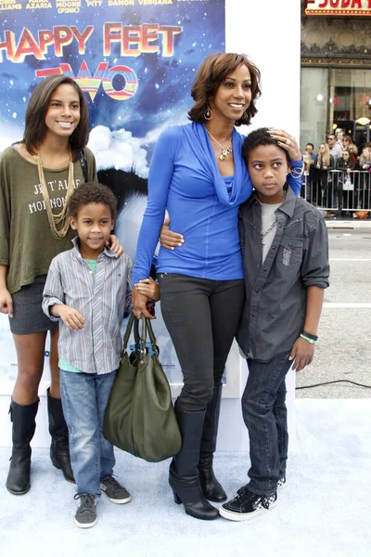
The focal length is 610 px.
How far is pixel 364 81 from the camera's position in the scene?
62.5 feet

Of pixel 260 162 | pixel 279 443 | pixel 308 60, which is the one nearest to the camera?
pixel 260 162

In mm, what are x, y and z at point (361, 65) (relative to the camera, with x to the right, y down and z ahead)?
(5488, -6646, 18938)

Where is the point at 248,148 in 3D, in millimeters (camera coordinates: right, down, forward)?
(265, -552, 2570)

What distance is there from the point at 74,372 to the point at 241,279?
33.7 inches

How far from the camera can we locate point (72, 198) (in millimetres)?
2707

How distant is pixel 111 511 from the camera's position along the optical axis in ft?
9.14

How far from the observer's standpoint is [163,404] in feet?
8.75

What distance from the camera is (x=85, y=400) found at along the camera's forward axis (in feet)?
9.02

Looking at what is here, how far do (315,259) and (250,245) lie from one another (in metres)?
0.28

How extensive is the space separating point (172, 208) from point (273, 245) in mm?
460

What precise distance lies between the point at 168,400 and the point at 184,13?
193 centimetres

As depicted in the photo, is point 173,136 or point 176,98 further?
point 176,98

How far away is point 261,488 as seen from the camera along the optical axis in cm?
274

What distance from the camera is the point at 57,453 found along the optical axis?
3152mm

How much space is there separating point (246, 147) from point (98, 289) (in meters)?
0.90

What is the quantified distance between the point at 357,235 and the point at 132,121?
10665 mm

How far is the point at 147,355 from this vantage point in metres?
2.75

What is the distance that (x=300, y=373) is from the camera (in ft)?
16.6

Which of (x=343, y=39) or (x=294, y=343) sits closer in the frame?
(x=294, y=343)

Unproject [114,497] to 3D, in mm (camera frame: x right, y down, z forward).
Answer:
(-334, 1030, 2859)

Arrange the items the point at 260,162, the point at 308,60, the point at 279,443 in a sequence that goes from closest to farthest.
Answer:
the point at 260,162 < the point at 279,443 < the point at 308,60

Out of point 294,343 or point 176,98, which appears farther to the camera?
point 176,98
